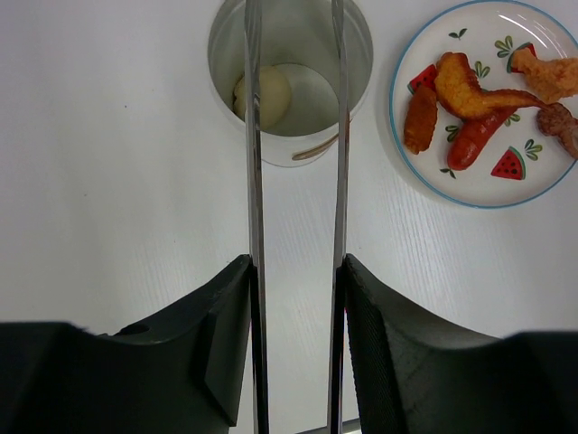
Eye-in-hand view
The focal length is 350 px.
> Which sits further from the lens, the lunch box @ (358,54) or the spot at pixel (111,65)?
The spot at pixel (111,65)
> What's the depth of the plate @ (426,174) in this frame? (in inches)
Approx. 14.1 inches
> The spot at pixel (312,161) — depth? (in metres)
Approx. 0.362 metres
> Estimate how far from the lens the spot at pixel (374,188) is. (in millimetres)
Approx. 368 millimetres
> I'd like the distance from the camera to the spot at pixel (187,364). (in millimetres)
Approx. 65 millimetres
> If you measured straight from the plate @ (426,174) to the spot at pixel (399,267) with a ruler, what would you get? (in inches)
Approx. 3.9 inches
